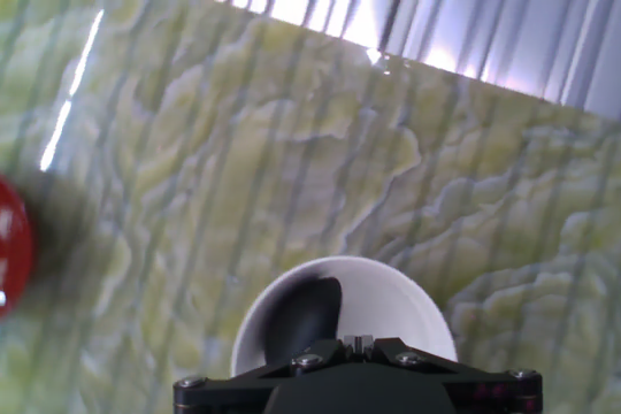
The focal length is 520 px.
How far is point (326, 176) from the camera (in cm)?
50.5
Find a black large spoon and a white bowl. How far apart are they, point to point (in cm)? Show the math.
Black large spoon: pixel (305, 314), depth ≈ 43.1 cm
White bowl: pixel (390, 309), depth ≈ 47.2 cm
Gap across the image ≈ 7.2 cm
Depth gap = 47.2 − 43.1 = 4.1 cm
Total distance = √(gap across the image² + depth gap²) = √(7.2² + 4.1²) = 8.3 cm
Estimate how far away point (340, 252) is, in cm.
50.0
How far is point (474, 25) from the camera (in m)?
0.505
